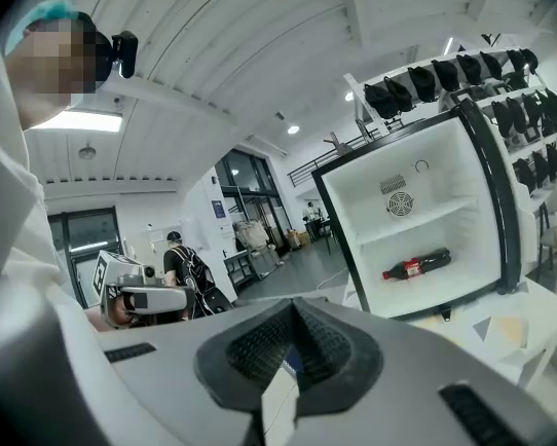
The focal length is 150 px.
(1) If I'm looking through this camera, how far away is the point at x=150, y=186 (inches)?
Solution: Estimated at 95.1 in.
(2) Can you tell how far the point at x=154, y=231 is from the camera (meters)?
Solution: I'd estimate 2.292 m.
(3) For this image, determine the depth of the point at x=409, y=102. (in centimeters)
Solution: I'd say 60.9 cm.
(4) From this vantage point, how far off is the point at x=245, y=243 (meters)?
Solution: 4.259 m from the camera.
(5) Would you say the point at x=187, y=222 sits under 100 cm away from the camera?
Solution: No
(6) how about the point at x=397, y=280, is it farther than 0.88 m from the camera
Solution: No
